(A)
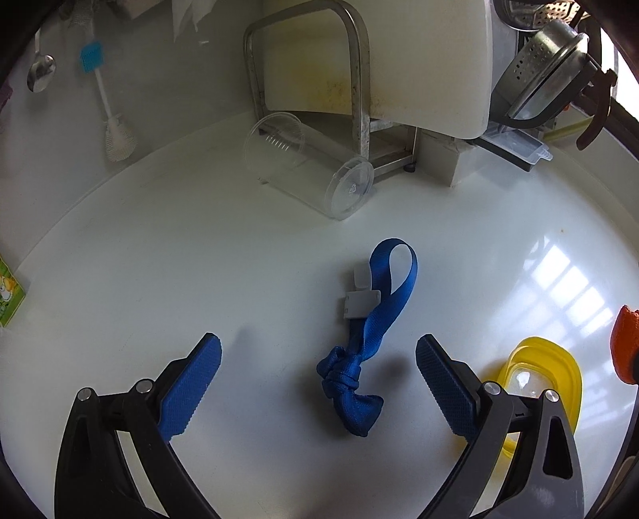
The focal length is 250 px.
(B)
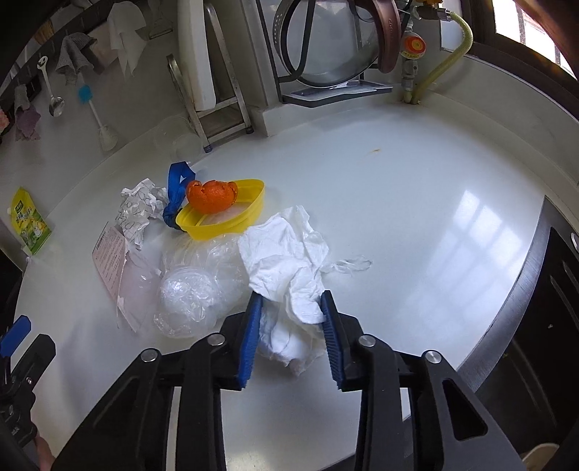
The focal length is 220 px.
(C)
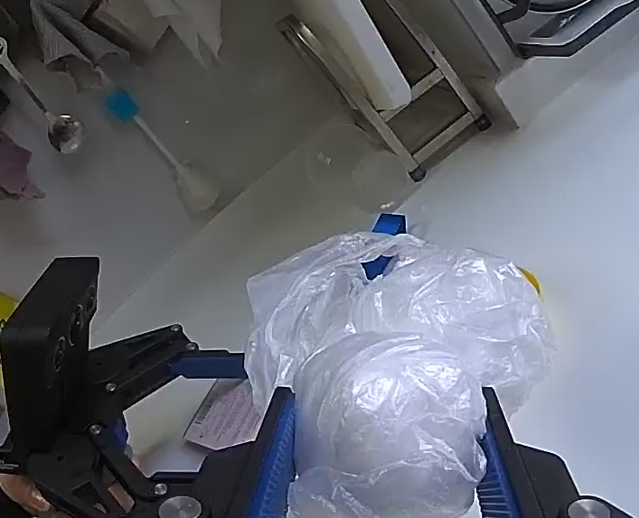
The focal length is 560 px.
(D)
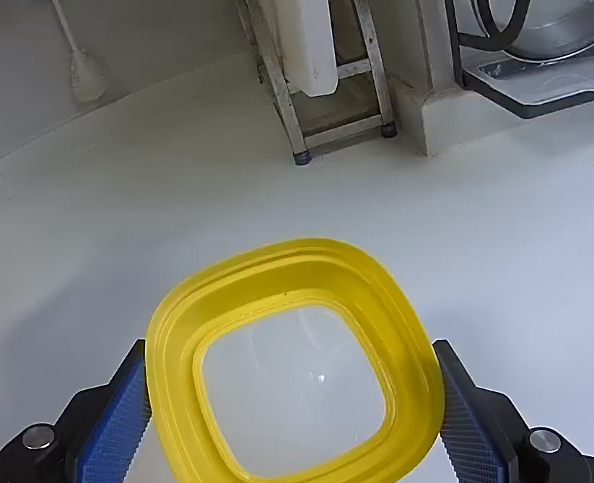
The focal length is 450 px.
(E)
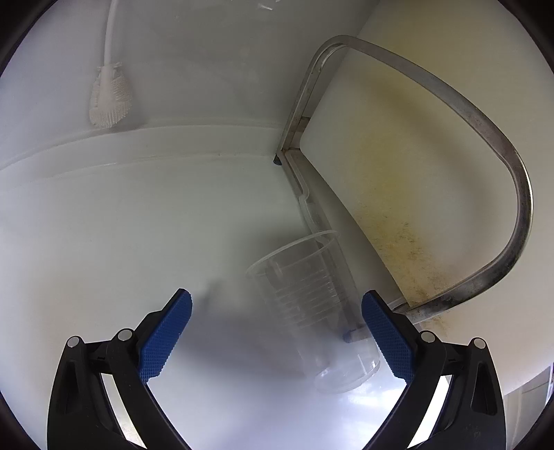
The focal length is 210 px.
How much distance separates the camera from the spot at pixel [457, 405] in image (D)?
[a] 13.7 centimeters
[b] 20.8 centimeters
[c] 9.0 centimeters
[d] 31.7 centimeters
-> [c]
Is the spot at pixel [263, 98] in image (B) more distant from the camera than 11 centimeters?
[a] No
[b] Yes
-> [b]
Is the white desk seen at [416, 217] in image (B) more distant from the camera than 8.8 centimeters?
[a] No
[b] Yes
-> [b]
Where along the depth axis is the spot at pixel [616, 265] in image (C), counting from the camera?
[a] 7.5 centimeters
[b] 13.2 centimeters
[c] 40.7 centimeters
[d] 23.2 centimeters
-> [d]
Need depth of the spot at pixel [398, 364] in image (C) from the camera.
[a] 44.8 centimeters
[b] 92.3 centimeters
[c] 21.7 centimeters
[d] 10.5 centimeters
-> [d]
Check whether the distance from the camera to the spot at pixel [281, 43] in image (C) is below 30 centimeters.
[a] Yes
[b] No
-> [b]
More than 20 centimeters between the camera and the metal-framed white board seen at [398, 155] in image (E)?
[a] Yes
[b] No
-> [b]
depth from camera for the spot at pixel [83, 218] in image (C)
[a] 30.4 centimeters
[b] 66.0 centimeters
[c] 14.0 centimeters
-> [b]
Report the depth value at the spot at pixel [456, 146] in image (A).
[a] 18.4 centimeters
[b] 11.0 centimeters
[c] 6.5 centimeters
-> [a]
